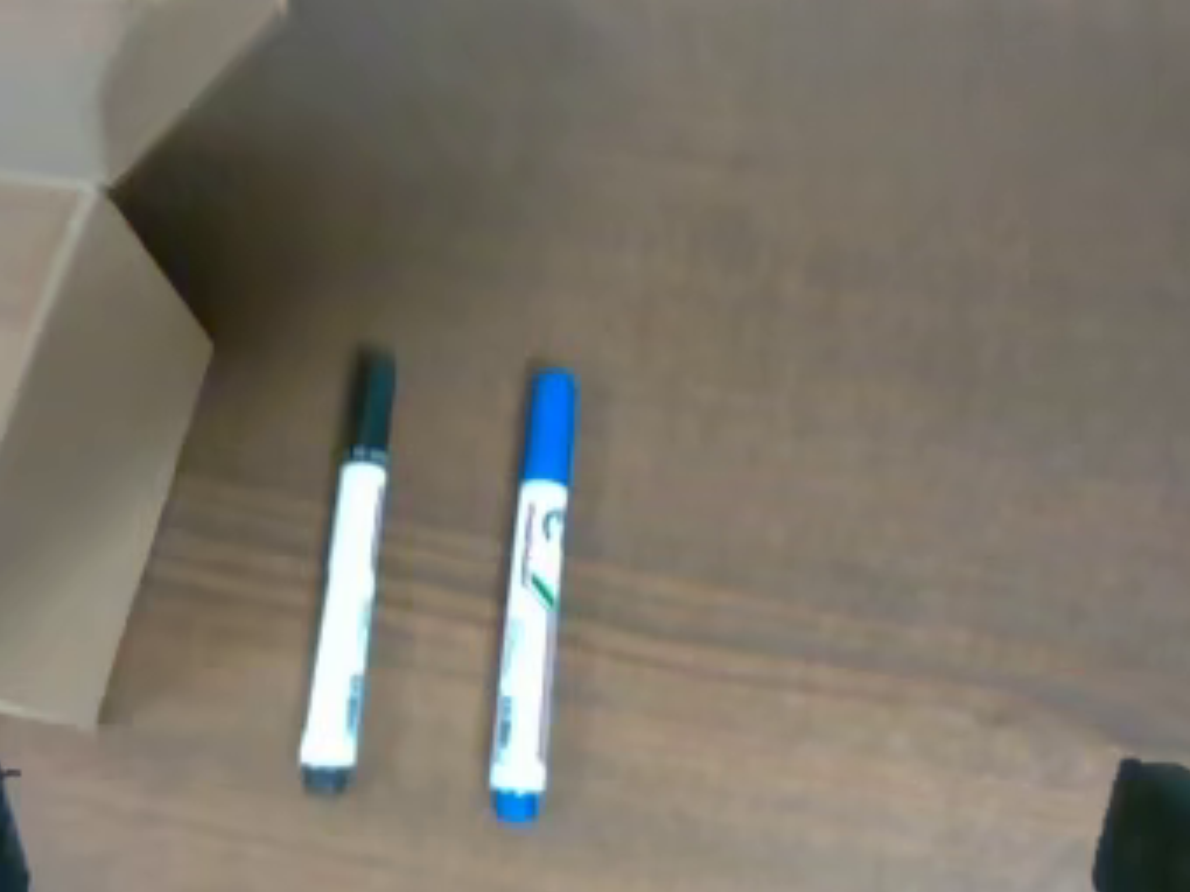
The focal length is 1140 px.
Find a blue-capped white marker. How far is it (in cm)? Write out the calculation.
Location: (547, 473)
Edges: (515, 823), (549, 374)
Size in the image = sqrt((549 - 515)^2 + (823 - 374)^2) = 450 px
Physical size ≈ 14.0 cm
Depth = focal length * physical size / size in the image = 1140 * 14.0 / 450 = 35.5 cm
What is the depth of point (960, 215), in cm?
41.2
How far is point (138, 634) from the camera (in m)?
0.36
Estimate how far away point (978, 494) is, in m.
0.37
